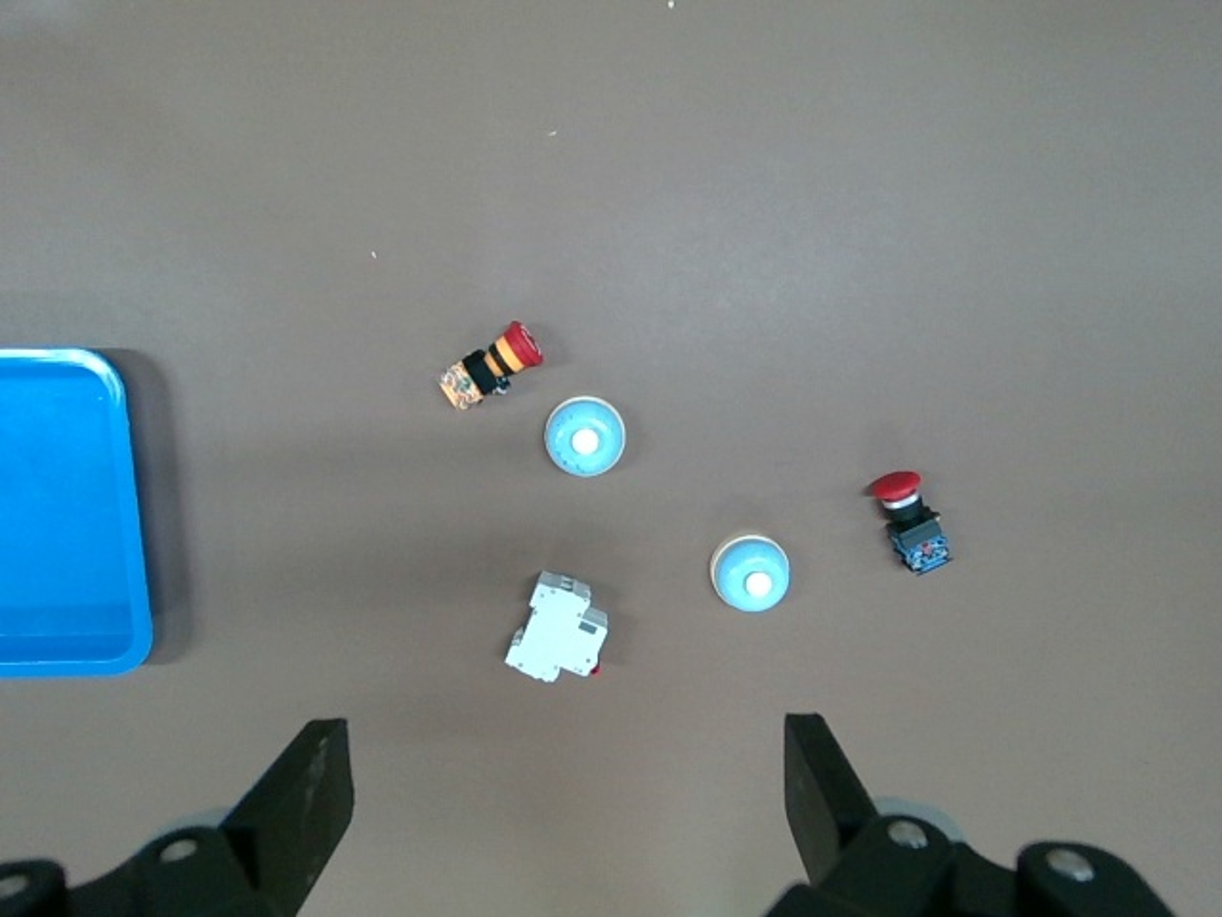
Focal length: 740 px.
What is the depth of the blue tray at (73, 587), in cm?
59.4
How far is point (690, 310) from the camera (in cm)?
58.2
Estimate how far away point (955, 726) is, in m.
0.638
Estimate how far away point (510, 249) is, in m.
0.574
